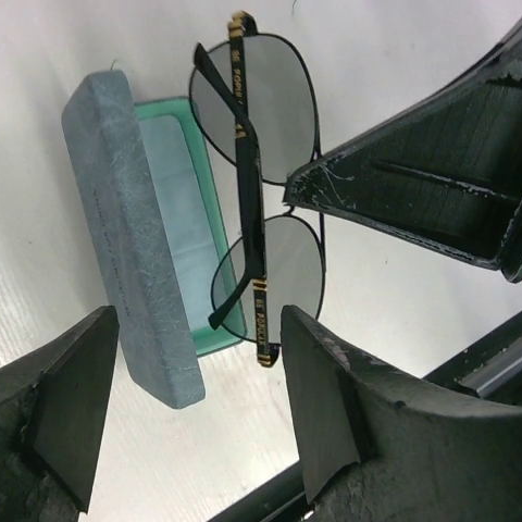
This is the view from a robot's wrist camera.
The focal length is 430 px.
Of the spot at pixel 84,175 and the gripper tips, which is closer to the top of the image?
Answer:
The spot at pixel 84,175 is nearer the top of the image than the gripper tips.
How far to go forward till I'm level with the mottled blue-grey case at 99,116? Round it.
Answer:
Close to 8 cm.
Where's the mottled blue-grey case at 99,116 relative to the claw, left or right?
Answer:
My answer: left.
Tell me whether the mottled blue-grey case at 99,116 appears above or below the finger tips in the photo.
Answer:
In the photo, the mottled blue-grey case at 99,116 is above the finger tips.
